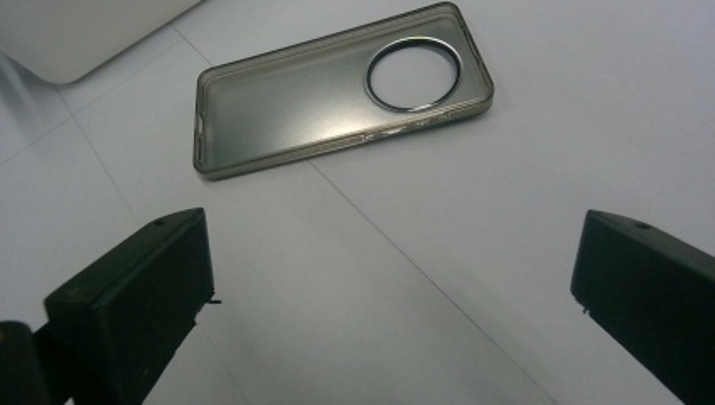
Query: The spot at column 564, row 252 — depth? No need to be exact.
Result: 16 cm
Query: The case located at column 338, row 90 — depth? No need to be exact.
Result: 22 cm
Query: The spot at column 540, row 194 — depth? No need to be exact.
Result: 17 cm
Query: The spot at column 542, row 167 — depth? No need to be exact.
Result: 18 cm
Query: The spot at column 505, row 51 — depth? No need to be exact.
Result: 21 cm
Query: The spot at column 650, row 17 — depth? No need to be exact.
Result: 20 cm
